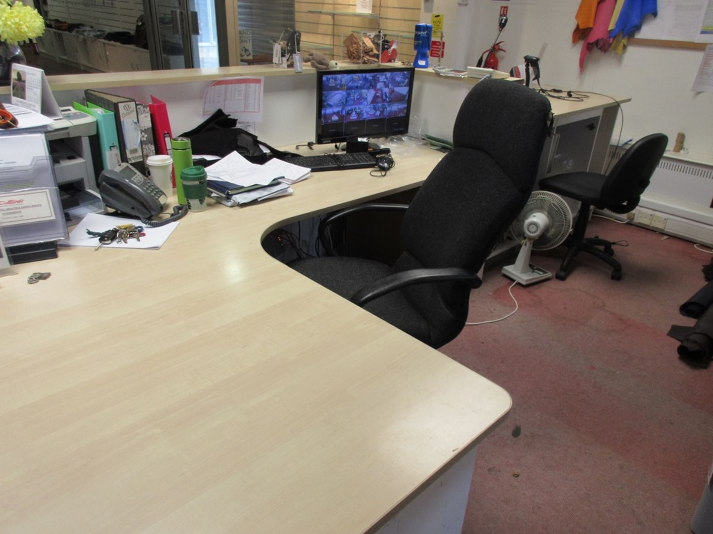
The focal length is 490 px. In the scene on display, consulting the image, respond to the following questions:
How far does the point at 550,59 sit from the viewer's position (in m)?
4.10

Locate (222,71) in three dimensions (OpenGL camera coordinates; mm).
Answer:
(-586, 858, -2152)

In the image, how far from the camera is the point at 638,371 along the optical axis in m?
2.23

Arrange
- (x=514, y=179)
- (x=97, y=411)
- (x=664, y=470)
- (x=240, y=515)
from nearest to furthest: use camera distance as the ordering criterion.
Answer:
(x=240, y=515) < (x=97, y=411) < (x=514, y=179) < (x=664, y=470)

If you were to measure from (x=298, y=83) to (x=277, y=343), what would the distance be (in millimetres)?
1745

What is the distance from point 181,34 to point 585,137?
3129mm

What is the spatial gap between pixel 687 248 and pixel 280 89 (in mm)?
2978

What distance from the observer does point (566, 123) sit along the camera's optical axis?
2.81 metres

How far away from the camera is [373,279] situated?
5.61 feet

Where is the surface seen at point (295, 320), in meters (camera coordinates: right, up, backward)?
(-0.14, -0.12, -1.10)

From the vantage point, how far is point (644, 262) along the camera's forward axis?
10.5 ft

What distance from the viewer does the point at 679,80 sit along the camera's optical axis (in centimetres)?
347

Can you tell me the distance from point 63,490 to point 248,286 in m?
0.61

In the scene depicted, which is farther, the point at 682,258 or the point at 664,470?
the point at 682,258

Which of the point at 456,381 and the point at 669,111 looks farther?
the point at 669,111

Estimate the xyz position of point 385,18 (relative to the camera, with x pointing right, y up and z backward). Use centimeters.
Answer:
(24, 201, -396)

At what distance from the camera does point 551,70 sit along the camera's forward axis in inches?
162

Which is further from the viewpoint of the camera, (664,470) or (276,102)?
(276,102)

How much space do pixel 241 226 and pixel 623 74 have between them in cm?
349

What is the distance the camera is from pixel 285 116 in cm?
242

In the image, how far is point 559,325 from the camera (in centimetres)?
253

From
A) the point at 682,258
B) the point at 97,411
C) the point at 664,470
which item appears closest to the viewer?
the point at 97,411

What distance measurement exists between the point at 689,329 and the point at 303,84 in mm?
2301
